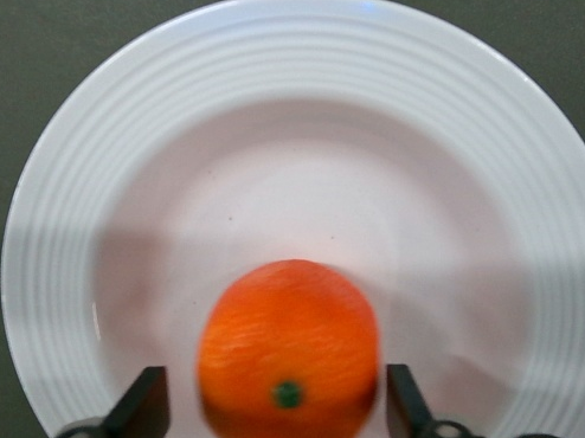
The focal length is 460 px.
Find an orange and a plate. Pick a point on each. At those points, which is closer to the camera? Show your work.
Orange: pixel (288, 353), depth ~ 13.3 cm
Plate: pixel (344, 131), depth ~ 16.6 cm
Compare the depths: 13.3 < 16.6
Answer: orange
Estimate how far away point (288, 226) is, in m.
0.184
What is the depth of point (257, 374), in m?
0.133
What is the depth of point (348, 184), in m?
0.177
